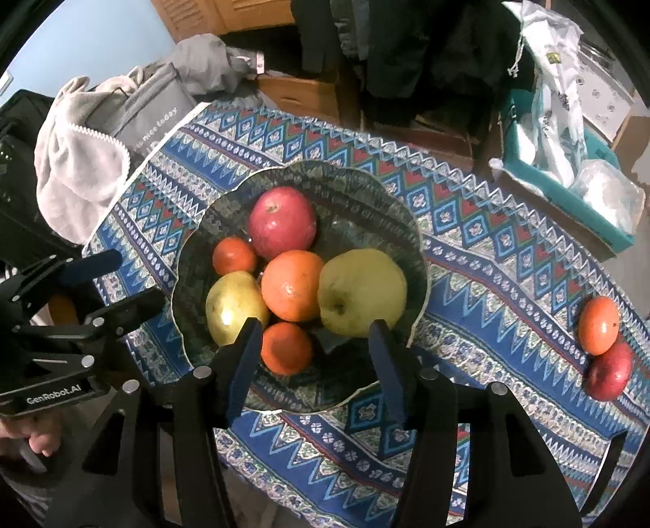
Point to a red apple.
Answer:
[610, 371]

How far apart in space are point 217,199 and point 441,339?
10.45 inches

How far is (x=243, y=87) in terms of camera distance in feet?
2.243

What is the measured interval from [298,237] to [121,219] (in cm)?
35.4

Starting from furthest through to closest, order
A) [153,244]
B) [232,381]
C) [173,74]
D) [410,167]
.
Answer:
1. [173,74]
2. [153,244]
3. [410,167]
4. [232,381]

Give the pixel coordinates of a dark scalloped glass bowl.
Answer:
(203, 228)

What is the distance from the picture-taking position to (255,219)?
0.760 ft

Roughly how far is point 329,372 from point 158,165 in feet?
1.396

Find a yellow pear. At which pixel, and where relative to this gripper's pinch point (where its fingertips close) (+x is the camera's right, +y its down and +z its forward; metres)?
[236, 307], offset (-0.066, 0.000, 0.069)

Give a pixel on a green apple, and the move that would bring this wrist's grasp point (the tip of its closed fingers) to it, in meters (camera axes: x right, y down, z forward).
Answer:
(362, 291), offset (0.030, -0.018, 0.032)

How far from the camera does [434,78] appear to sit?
1.238 feet

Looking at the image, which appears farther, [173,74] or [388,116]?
[388,116]

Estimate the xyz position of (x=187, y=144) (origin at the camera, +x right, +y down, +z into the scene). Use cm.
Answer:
(-21.9, -20.3, 35.7)

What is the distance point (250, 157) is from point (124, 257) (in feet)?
0.842

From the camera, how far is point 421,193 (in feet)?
0.815

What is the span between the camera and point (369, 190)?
232 mm

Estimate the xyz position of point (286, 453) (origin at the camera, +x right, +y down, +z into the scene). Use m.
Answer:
(-0.026, 0.175, 0.181)

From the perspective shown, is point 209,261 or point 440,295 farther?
point 209,261

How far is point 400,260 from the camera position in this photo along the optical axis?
205 mm

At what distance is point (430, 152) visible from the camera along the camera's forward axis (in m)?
0.529

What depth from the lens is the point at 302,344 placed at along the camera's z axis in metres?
0.195
